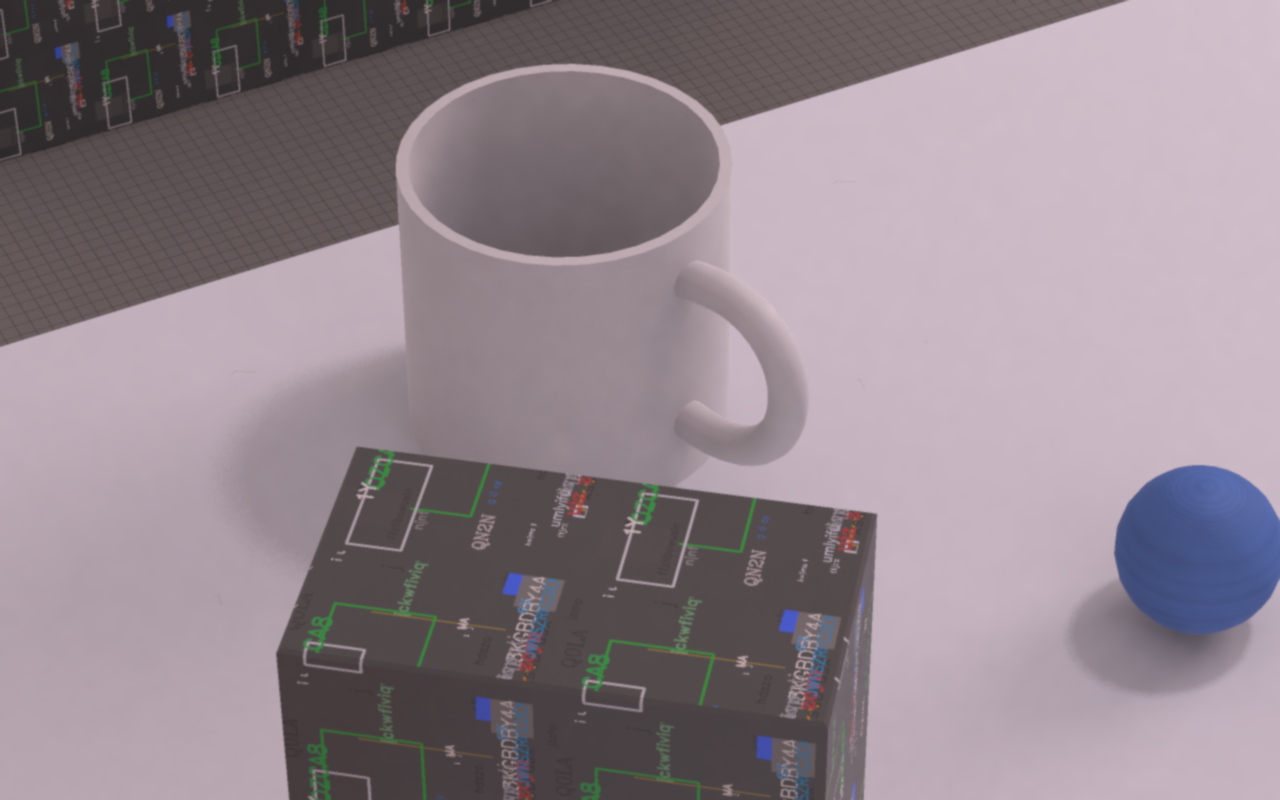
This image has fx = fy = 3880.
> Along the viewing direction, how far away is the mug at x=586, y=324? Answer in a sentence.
The z-distance from the camera to the mug at x=586, y=324 is 916 mm.
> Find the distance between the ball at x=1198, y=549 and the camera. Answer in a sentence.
The distance from the camera to the ball at x=1198, y=549 comes out to 894 mm.
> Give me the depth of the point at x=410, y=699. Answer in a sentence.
The point at x=410, y=699 is at a depth of 693 mm.
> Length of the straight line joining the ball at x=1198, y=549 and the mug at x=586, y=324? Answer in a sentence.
Measured in 3D, the distance from the ball at x=1198, y=549 to the mug at x=586, y=324 is 152 mm.
